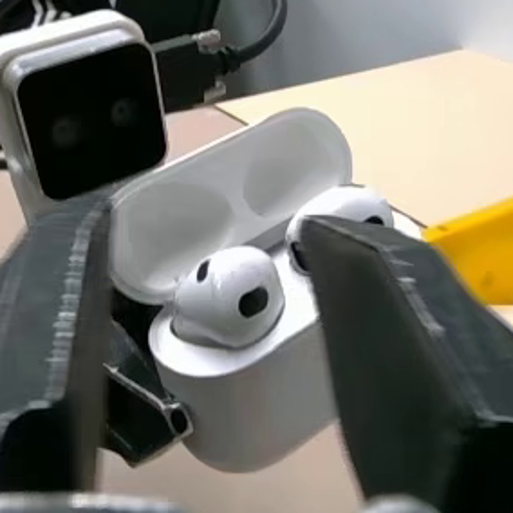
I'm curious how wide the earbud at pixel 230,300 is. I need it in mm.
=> Around 26 mm, I'd say.
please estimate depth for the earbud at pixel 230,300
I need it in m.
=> 0.164 m.
